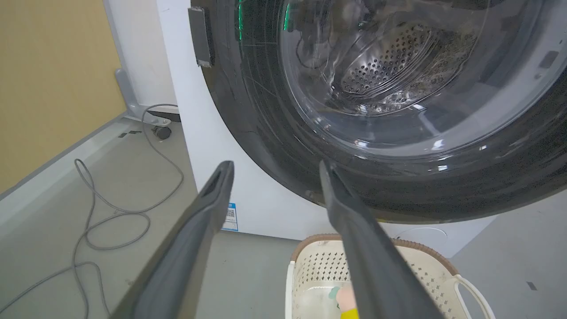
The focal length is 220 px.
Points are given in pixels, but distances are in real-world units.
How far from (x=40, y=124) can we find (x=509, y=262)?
135.8 cm

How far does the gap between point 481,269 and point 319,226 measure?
442 millimetres

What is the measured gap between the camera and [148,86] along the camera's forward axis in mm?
915

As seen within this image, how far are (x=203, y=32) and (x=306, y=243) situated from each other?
1.177 feet

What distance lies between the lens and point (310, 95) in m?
0.343

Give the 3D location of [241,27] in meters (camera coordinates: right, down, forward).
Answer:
(-0.046, -0.146, 0.246)

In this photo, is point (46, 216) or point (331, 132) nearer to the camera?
point (331, 132)

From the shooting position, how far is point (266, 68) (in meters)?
0.284

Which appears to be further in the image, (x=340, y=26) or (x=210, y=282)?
(x=210, y=282)

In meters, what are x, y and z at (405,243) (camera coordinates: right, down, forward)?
(0.237, 0.170, 0.407)

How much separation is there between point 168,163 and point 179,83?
21.68 inches

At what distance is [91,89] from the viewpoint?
28.89 inches

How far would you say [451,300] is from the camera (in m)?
0.353

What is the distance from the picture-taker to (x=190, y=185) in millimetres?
698

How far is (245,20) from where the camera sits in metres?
0.244

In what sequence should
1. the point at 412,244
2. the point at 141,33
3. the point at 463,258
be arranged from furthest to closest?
the point at 141,33 > the point at 463,258 > the point at 412,244

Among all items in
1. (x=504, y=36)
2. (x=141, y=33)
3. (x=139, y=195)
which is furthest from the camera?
(x=141, y=33)

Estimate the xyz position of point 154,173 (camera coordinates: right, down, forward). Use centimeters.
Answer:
(-43.3, 6.4, 73.6)

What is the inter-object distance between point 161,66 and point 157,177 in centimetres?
45.6

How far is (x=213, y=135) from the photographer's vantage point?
0.366 meters

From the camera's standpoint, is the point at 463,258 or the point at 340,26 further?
the point at 463,258

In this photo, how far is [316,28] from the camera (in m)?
0.291

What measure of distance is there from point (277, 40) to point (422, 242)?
510 millimetres
